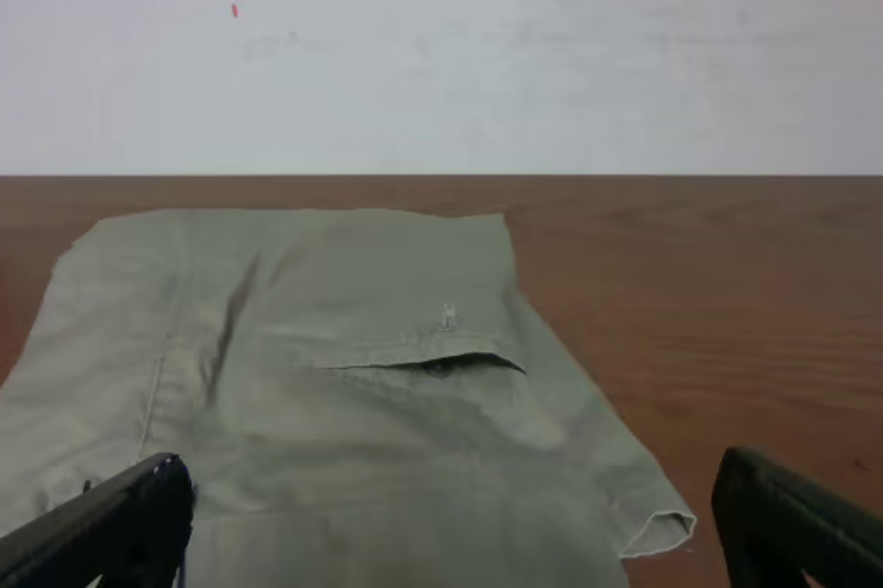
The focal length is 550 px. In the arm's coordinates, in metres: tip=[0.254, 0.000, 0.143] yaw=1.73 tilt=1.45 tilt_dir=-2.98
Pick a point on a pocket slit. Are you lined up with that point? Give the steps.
Pocket slit: pixel (438, 366)
Going straight down, the gripper lands: below the picture
Offset right in the picture ≈ 0.000 m
Offset up in the picture ≈ 0.135 m
Picture right, in the arm's axes = (cos(yaw), sin(yaw)) = (cos(1.73), sin(1.73)) = (-0.159, 0.987)
Picture up, in the arm's axes = (-sin(yaw), cos(yaw)) = (-0.987, -0.159)
Move = offset right × picture right + offset up × picture up = 0.000 × (-0.159, 0.987) + 0.135 × (-0.987, -0.159) = (-0.133, -0.021) m
Target = tip + move = (0.254, 0.000) + (-0.133, -0.021) = (0.121, -0.021) m
Length of the move = √((-0.133)² + (-0.021)²) = 0.135 m
Lined up (within 0.02 m)? 0.135 ≥ 0.02, so no
